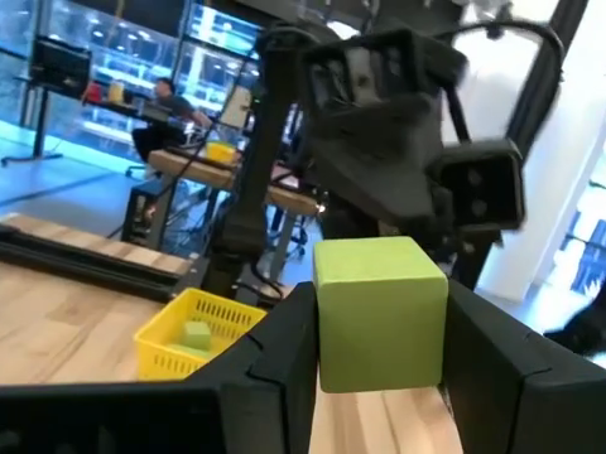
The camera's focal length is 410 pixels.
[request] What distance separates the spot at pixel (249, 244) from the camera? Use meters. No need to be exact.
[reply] 0.61 m
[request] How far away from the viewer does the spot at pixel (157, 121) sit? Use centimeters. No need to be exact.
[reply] 368 cm
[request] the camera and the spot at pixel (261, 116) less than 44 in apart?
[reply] yep
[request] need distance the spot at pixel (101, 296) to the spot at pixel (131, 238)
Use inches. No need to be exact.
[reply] 80 in
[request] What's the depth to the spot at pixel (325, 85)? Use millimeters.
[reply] 202 mm
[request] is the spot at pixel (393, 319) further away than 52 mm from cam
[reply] yep
